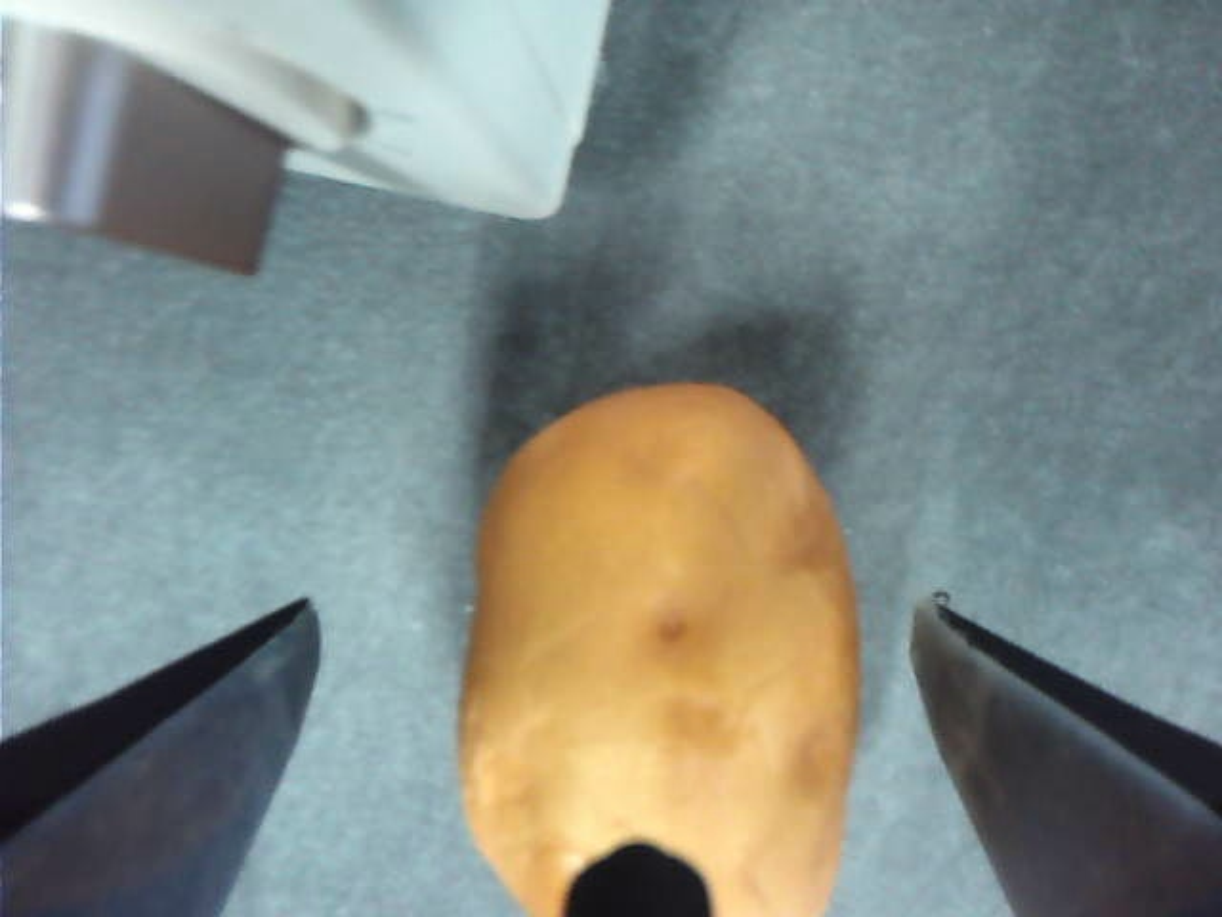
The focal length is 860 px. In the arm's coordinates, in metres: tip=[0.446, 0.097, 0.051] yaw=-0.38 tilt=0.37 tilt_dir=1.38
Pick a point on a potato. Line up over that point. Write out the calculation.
Potato: at (659, 652)
Going straight down, the gripper lands at: (625, 621)
Gap right in the image ~ 0.006 m
Gap up in the image ~ 0.002 m
Image right, in the arm's axes = (cos(yaw), sin(yaw)) = (cos(-0.38), sin(-0.38)) = (0.929, -0.371)
Image up, in the arm's axes = (-sin(yaw), cos(yaw)) = (0.371, 0.929)
Move = gap right * image right + gap up * image up = 0.006 * (0.929, -0.371) + 0.002 * (0.371, 0.929) = (0.006, 0.000) m
New position = tip + move = (0.446, 0.097) + (0.006, 0.000) = (0.452, 0.097) m
Distance to move = sqrt(0.006**2 + 0.000**2) = 0.006 m
Lined up before the move (within 0.02 m)? 0.006 < 0.02, so yes
